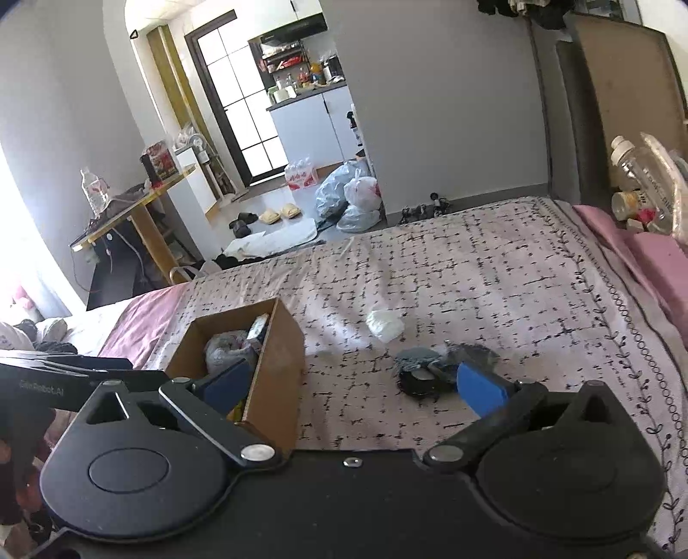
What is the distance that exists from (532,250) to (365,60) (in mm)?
1211

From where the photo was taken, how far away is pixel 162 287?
4.633 ft

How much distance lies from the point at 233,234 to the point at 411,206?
137.2 centimetres

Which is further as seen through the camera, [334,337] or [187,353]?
[334,337]

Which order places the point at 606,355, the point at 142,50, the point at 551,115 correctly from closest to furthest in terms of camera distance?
the point at 606,355 → the point at 551,115 → the point at 142,50

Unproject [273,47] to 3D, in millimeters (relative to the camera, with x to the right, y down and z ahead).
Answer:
(-730, -2197, 2323)

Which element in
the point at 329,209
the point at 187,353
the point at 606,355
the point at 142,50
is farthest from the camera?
the point at 142,50

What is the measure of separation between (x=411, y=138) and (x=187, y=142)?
2365 millimetres

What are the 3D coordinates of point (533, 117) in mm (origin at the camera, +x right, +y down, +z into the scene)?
(888, -818, 1239)

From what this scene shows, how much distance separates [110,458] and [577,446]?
0.096 m

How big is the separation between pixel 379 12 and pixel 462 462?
1558 millimetres

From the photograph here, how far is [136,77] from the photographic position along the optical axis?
1.285m

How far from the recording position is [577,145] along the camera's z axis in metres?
0.512

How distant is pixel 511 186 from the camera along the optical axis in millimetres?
1473

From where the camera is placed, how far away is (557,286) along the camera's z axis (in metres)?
0.383

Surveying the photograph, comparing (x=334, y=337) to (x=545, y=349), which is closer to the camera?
(x=545, y=349)

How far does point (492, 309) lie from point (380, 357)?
168 mm

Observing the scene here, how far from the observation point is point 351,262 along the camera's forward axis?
0.612 meters

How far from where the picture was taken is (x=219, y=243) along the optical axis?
2026 millimetres

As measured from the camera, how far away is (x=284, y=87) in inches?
97.02

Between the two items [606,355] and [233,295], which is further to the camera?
[233,295]

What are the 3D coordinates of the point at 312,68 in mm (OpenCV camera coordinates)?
(-361, -1947, 2415)

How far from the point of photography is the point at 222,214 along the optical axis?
276.7cm
